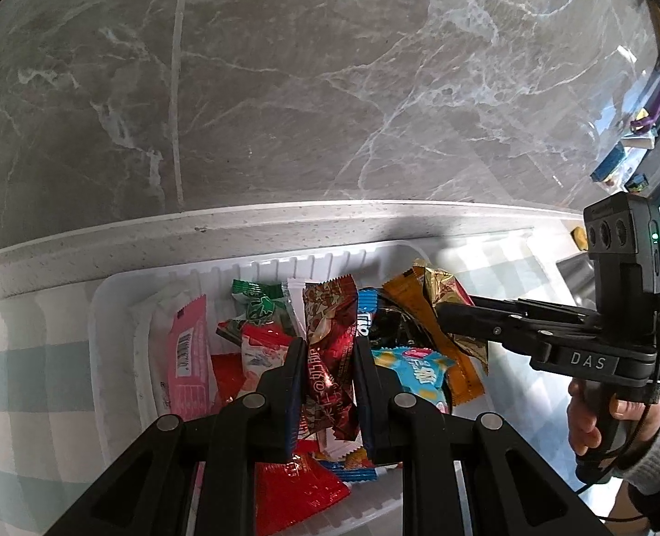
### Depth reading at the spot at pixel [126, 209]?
14.4 centimetres

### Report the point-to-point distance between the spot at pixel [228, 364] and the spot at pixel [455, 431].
12.8 centimetres

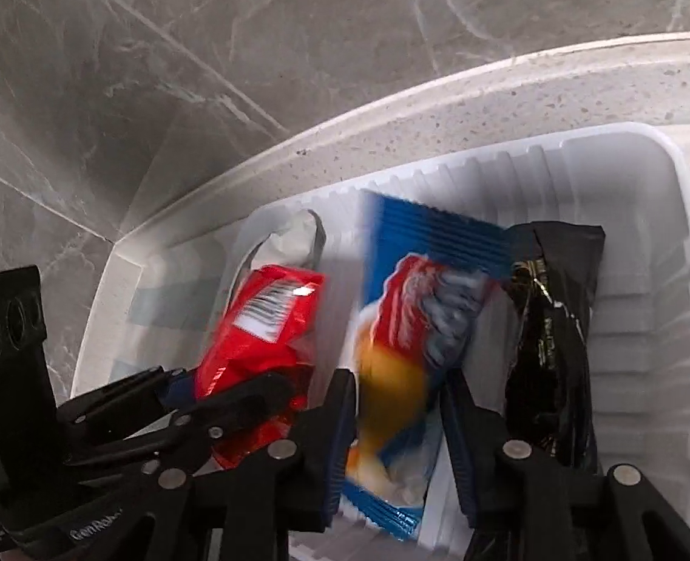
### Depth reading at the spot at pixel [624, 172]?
11.6 centimetres

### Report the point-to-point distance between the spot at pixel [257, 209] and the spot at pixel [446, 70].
16.8 centimetres

